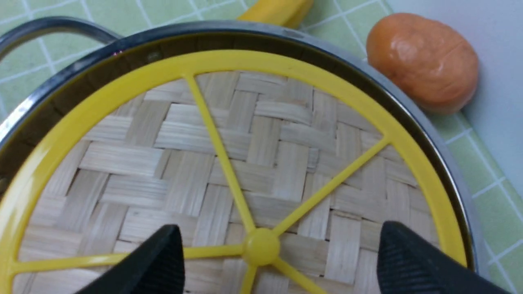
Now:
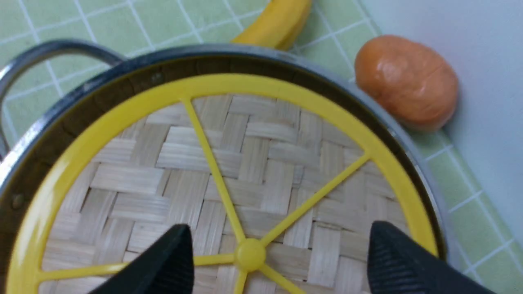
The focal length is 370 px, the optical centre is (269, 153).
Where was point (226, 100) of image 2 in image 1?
[233, 77]
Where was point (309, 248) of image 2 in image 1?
[327, 239]
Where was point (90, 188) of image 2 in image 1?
[79, 168]
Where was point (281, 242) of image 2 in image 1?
[295, 233]
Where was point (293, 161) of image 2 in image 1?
[306, 142]
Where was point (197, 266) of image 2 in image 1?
[198, 259]
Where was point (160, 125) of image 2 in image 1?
[160, 102]
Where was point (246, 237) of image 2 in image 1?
[257, 226]
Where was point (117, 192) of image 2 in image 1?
[109, 174]
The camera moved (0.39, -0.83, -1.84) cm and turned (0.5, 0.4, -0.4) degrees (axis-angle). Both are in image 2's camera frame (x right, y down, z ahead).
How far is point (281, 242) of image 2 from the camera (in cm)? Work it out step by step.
Match in image 1: (295, 233)
Lens distortion: small
Corrected for the turn = (295, 233) rotated by (-0.5, -0.4, 0.4) degrees = (292, 237)
Shift in x = 292 - 281 = 11 px
Pixels from centre = 292 - 269 = 23 px
Depth = (focal length * move right - pixels from centre * move ahead) / shift = (370 * 0.39 - 23 * (-1.84)) / 11 = (144.3 - (-42.32)) / 11 = 186.62 / 11 = 17.0 cm
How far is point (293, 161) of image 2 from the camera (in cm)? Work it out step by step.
Match in image 1: (306, 142)
Lens distortion: small
Corrected for the turn = (306, 142) rotated by (-0.5, -0.4, 0.4) degrees = (303, 145)
Shift in y = 145 - 161 = -16 px
Pixels from centre = 145 - 153 = -8 px
Depth = (focal length * move down - pixels from centre * move ahead) / shift = (370 * (-0.83) - (-8) * (-1.84)) / (-16) = (-307.1 - 14.72) / (-16) = -321.82 / (-16) = 20.1 cm
